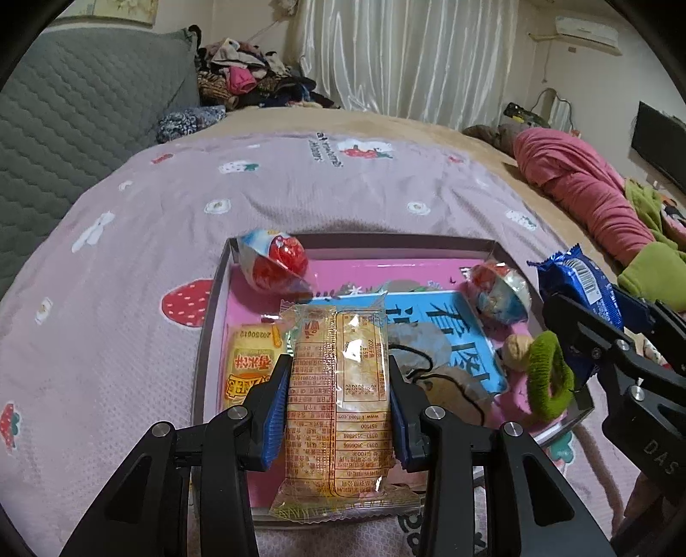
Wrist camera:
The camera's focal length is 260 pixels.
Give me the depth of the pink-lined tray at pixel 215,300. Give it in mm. 190 mm
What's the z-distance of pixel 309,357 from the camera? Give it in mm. 101 mm
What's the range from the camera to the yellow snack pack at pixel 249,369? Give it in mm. 149 mm
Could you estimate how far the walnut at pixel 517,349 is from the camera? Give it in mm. 180 mm
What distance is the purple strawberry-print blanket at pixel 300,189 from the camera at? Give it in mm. 351 mm
